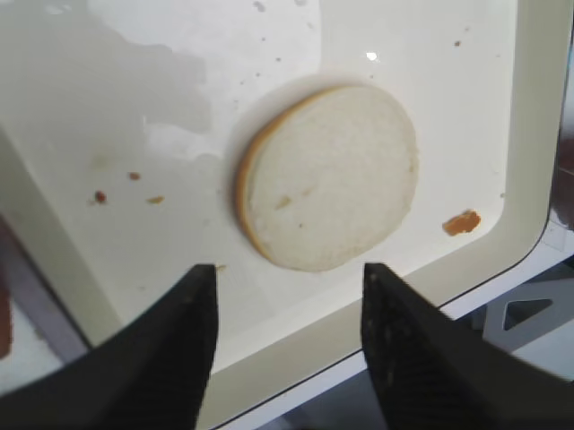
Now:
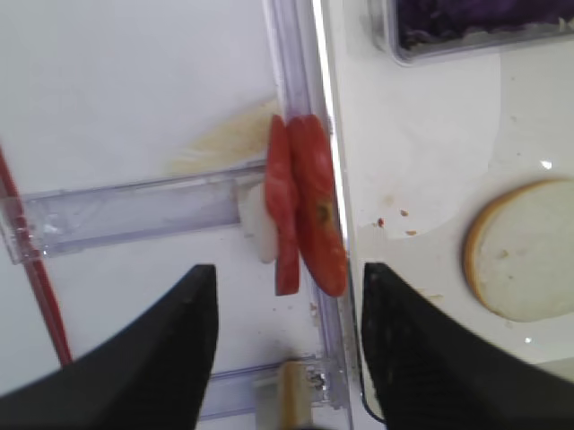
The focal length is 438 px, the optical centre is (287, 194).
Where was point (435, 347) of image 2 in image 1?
on the gripper
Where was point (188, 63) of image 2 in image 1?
out of view
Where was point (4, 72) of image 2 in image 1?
out of view
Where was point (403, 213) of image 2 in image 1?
[132, 176]
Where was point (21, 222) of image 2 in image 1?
out of view
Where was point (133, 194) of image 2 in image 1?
out of view
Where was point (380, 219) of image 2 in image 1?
[99, 193]
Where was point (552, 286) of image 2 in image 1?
[352, 220]
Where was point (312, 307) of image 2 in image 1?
[39, 336]
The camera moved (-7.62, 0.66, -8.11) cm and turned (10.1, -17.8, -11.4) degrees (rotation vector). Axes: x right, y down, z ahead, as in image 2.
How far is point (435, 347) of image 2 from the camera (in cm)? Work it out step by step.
In image 1: it moves with the camera, so can't triangulate
Depth ≈ 7.5 cm
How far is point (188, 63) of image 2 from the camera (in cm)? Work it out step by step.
In image 1: out of view, so can't triangulate
Depth ≈ 23.3 cm
